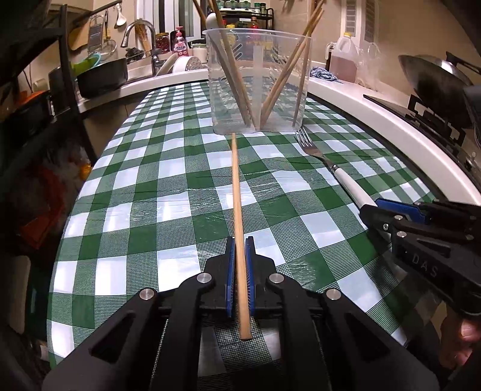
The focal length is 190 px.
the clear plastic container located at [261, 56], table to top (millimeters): 141
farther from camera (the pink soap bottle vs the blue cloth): pink soap bottle
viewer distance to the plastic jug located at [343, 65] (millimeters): 568
